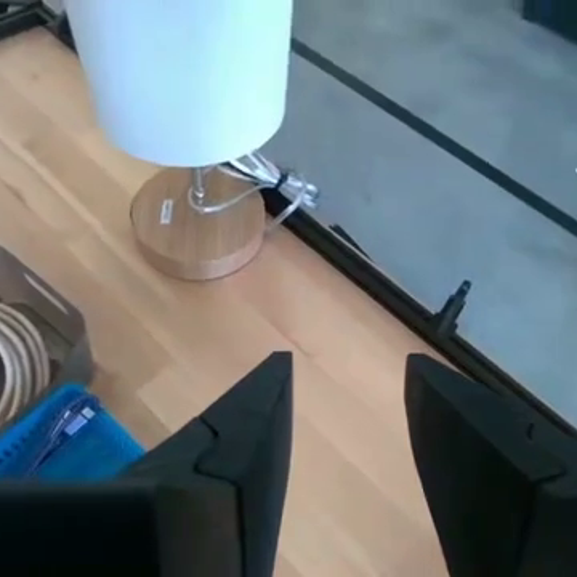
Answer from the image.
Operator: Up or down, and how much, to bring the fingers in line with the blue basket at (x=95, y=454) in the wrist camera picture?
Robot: Down: 8.0 in
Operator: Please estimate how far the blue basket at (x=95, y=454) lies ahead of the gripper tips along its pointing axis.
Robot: 9.0 in
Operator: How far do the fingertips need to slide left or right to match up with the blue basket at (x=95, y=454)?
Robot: Left: 6.8 in
